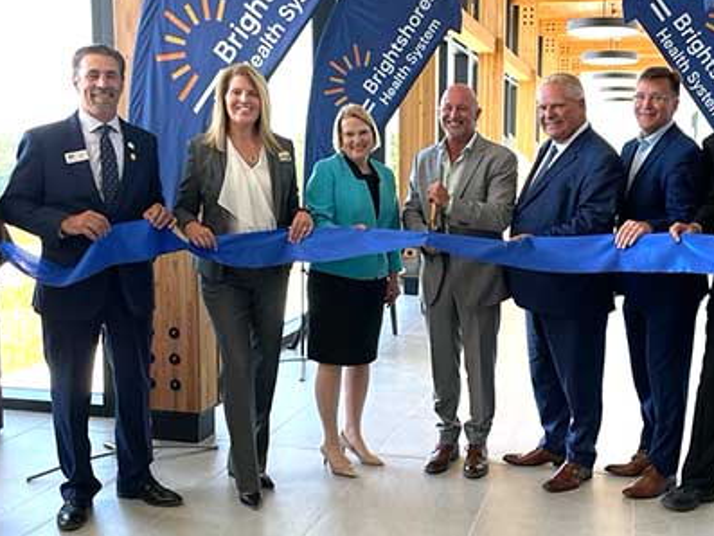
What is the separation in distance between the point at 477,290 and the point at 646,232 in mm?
736

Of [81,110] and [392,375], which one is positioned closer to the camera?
[81,110]

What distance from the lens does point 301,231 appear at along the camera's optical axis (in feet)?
11.4

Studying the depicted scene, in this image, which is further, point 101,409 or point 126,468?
point 101,409

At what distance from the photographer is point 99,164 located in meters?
3.39

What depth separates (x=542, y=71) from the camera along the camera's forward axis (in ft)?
67.3

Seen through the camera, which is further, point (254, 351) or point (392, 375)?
point (392, 375)

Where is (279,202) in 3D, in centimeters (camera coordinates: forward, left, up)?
(359, 30, 26)

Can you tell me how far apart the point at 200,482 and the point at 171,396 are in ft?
2.18

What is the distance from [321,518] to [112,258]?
1.23m

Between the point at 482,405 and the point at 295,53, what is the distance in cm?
402

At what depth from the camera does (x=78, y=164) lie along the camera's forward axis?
10.9ft

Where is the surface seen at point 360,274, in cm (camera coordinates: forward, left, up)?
(367, -2, -2)

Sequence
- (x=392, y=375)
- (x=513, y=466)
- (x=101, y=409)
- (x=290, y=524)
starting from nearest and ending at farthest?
(x=290, y=524), (x=513, y=466), (x=101, y=409), (x=392, y=375)

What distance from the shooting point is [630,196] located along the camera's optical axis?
3574 millimetres

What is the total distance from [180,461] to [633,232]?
220 cm

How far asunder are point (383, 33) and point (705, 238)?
2854 millimetres

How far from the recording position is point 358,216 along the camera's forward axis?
3.70 meters

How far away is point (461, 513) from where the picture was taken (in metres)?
3.46

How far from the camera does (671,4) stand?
4.99 m

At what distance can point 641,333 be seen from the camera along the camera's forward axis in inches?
148

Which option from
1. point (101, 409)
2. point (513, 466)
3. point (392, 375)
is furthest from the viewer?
point (392, 375)

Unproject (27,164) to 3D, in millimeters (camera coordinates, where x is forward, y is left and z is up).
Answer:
(3302, 1181, 373)
